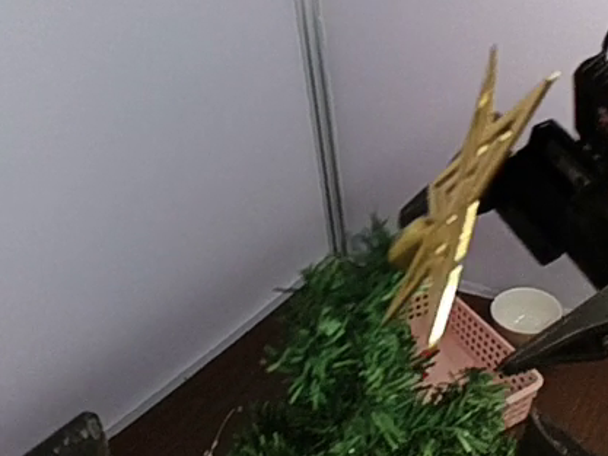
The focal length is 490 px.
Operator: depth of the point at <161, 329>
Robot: The range from the camera to the point at <161, 329> is 76.9 cm.
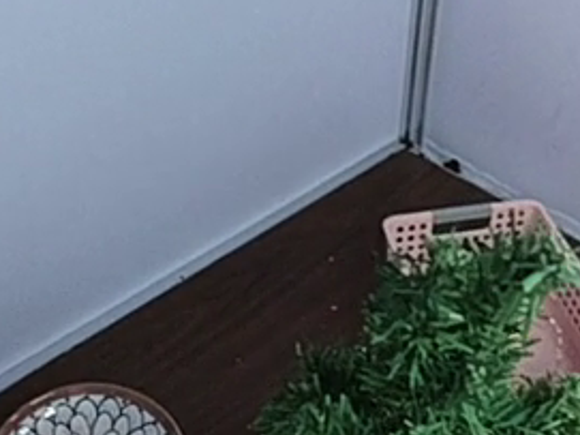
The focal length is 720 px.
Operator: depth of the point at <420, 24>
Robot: The range from the camera to the point at <420, 24> is 104.4 cm.
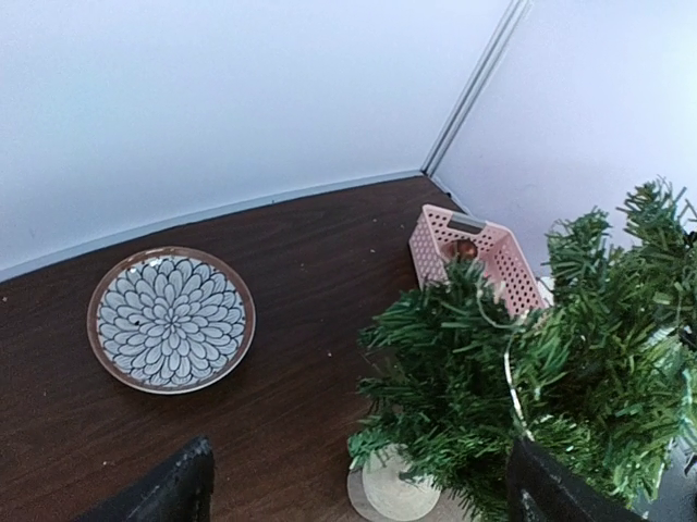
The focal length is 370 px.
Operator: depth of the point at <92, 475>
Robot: The range from the camera to the point at <92, 475> is 26.7 cm.
